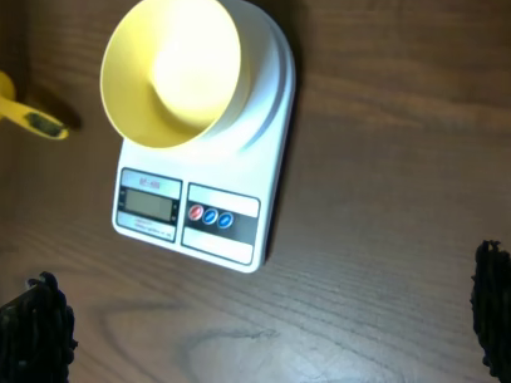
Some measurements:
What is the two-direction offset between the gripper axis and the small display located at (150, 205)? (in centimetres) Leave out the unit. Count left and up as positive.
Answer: 9.6, -12.0
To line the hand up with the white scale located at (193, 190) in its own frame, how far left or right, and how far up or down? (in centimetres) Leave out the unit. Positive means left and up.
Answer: 5.4, -9.9
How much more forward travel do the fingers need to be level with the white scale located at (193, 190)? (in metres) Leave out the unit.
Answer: 0.228
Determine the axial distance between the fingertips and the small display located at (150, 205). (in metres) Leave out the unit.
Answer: 0.238
